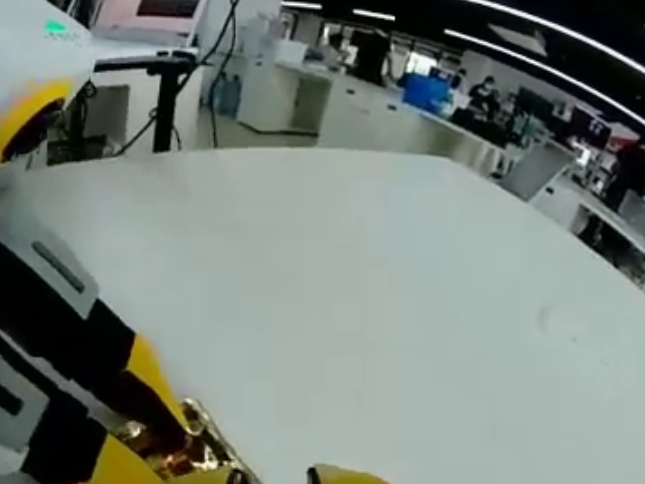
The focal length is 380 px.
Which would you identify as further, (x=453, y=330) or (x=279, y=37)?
(x=279, y=37)

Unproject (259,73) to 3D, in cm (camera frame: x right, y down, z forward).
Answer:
(-53.2, -159.4, 332.4)

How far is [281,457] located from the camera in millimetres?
154

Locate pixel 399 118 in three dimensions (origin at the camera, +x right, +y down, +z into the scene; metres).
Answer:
(0.523, -0.829, 2.448)

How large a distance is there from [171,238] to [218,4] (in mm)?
376

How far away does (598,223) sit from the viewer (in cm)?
247.9

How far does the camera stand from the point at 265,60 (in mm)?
3263

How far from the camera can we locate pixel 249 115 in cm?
351.3

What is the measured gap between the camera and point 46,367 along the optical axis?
0.150 metres

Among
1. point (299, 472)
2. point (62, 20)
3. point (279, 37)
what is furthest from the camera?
point (279, 37)

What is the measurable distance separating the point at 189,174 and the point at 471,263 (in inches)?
13.09

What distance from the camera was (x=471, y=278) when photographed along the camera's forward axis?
38.3cm

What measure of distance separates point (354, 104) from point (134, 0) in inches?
90.78

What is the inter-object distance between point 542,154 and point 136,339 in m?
2.152

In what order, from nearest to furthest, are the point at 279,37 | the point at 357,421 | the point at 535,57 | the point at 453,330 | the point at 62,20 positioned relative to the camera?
the point at 62,20 < the point at 357,421 < the point at 453,330 < the point at 279,37 < the point at 535,57

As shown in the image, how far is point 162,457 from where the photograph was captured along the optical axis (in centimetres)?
13.3

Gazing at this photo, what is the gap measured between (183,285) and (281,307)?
6.7cm

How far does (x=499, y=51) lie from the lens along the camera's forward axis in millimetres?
4820

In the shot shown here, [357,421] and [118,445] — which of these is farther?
[357,421]

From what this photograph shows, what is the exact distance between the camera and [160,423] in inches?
5.42

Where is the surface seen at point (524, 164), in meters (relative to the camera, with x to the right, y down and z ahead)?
(1.107, -0.457, 1.872)

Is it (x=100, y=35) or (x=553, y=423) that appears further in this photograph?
(x=100, y=35)

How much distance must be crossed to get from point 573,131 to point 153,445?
5169 mm
